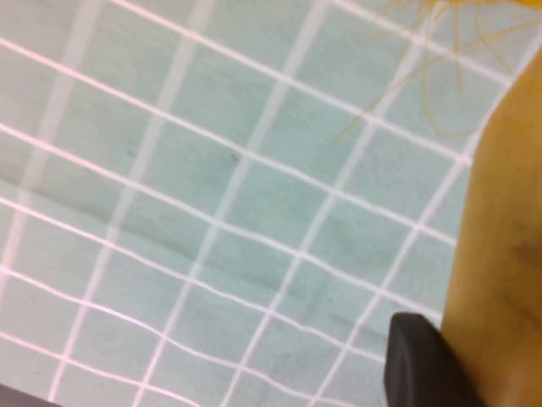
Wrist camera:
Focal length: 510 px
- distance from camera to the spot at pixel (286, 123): 246 mm.
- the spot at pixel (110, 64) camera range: 242 mm.
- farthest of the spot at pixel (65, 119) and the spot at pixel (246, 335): The spot at pixel (246, 335).
